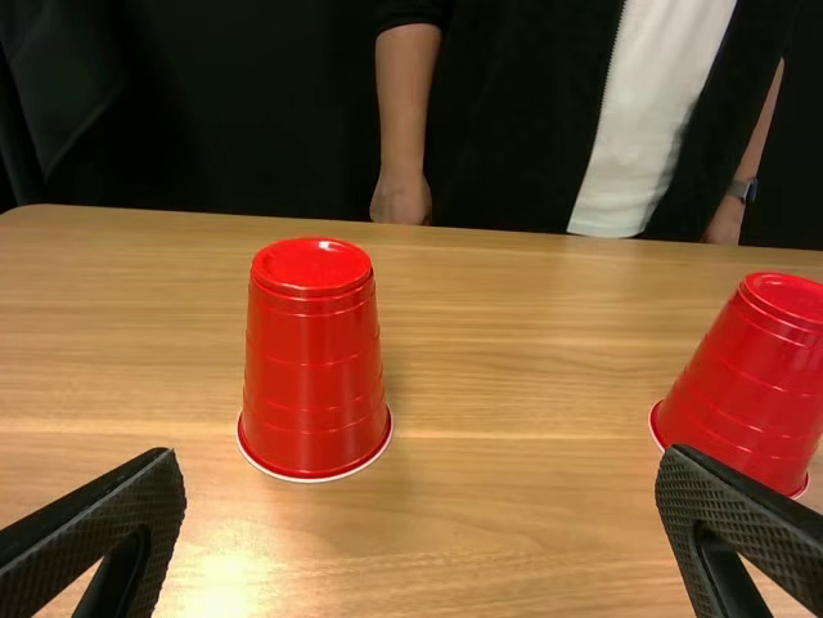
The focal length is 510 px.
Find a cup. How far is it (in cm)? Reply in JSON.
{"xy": [315, 419], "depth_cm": 26.5}
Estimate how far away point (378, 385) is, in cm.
29.3
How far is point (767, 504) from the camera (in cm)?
6.5
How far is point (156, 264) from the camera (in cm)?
47.8
